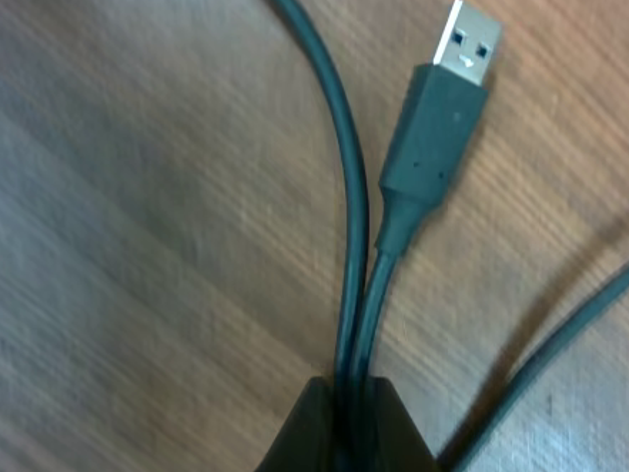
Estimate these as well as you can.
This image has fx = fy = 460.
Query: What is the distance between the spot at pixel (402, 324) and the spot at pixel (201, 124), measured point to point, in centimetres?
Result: Looks like 6.0 cm.
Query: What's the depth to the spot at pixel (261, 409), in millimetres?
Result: 100 mm or so.
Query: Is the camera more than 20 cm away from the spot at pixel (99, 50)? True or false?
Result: false
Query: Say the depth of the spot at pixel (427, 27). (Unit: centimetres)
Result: It's roughly 9.8 cm from the lens.
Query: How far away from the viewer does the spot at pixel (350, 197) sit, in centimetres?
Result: I'd estimate 9.6 cm.
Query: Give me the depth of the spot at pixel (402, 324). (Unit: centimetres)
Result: 10.0 cm from the camera.
